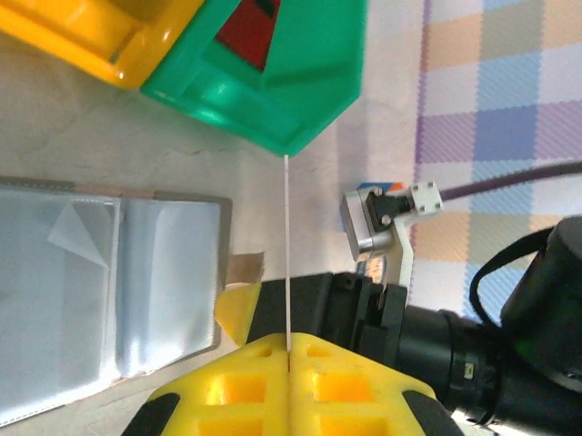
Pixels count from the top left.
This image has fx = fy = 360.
Distance of the point at x=34, y=133 relative to the point at x=383, y=383? (Unit: centimeters) Answer: 17 centimetres.
What distance is there between the point at x=358, y=32 and the point at x=85, y=416? (Unit: centimeters) Answer: 27 centimetres.
need distance the point at x=275, y=165 to the point at x=516, y=116
(Unit: centimeters) Answer: 49 centimetres.
How far away does the point at x=383, y=383 sit from the point where this was shot? (Unit: centimeters) Answer: 7 centimetres.
Which one is farther, camera-wise: the point at x=34, y=133 or the point at x=275, y=165? Answer: The point at x=275, y=165.
